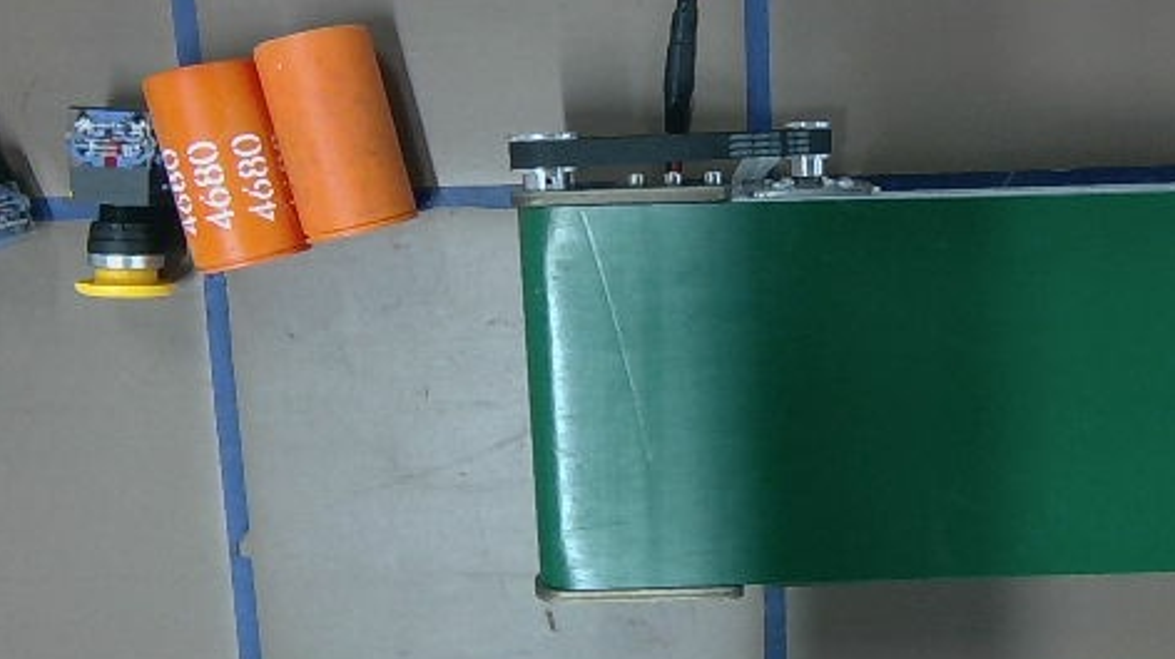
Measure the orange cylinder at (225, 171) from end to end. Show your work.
Physical size ≈ 8.0 cm
Endpoints: (194, 65), (253, 263)
Size in the image = sqrt((253 - 194)^2 + (263 - 65)^2) = 207 px
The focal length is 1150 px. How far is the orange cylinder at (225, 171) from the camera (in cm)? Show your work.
Distance from the camera = focal length * physical size / size in the image = 1150 * 8.0 / 207 = 44.4 cm
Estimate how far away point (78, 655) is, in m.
0.532
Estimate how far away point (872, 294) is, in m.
0.428
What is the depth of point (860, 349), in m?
0.432
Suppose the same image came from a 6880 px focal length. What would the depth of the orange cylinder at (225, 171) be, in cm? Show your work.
Distance from the camera = focal length * physical size / size in the image = 6880 * 8.0 / 207 = 265.9 cm
